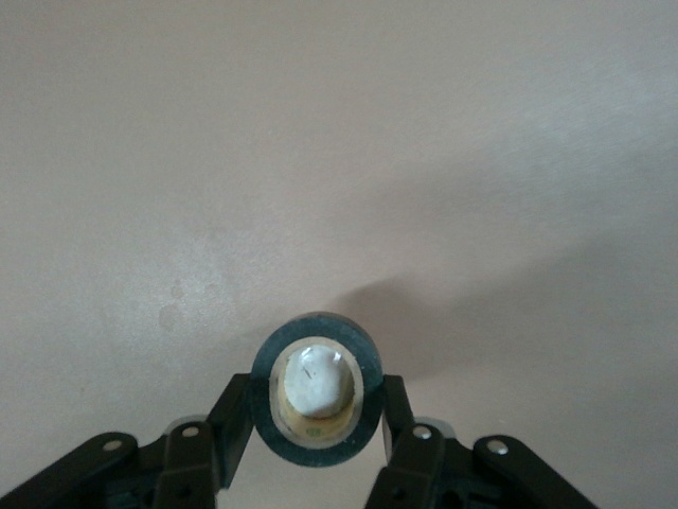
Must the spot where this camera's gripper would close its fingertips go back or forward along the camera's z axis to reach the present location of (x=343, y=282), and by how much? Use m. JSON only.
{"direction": "forward", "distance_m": 0.052}

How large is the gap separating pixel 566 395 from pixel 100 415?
0.833 ft

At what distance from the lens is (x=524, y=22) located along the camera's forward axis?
20.3cm

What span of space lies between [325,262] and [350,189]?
40 millimetres

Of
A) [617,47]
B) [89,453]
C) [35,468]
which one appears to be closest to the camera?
[89,453]

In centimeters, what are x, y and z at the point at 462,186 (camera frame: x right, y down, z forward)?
(6.1, -3.7, 20.9)

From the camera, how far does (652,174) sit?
202 millimetres

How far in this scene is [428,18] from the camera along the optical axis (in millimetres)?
206

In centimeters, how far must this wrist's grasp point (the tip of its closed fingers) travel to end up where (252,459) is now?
8.7

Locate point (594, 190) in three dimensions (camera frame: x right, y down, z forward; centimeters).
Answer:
(12.7, -3.4, 20.5)

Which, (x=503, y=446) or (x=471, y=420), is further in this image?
(x=471, y=420)

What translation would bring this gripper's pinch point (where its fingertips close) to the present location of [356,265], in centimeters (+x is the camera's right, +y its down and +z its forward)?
(1.8, -5.9, 5.1)

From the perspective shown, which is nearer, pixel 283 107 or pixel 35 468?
pixel 283 107

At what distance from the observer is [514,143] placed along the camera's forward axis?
206 mm

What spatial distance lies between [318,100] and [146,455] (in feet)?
0.570

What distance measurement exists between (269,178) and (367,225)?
2.23 inches

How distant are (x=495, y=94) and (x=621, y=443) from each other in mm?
190

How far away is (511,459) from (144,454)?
0.097 meters

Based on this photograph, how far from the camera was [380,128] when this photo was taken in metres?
0.210

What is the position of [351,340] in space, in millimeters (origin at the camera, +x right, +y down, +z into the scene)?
(3, 30, 152)

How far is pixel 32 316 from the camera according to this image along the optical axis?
0.229 meters

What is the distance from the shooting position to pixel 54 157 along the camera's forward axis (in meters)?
0.223

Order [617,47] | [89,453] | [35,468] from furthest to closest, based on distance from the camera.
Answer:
1. [35,468]
2. [617,47]
3. [89,453]

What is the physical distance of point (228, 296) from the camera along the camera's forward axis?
220 mm

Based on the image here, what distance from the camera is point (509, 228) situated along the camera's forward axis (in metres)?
0.209

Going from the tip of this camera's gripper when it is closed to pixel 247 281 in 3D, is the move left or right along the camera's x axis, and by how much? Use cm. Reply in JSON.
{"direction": "left", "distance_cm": 4.0}

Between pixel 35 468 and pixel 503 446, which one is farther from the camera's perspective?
pixel 35 468
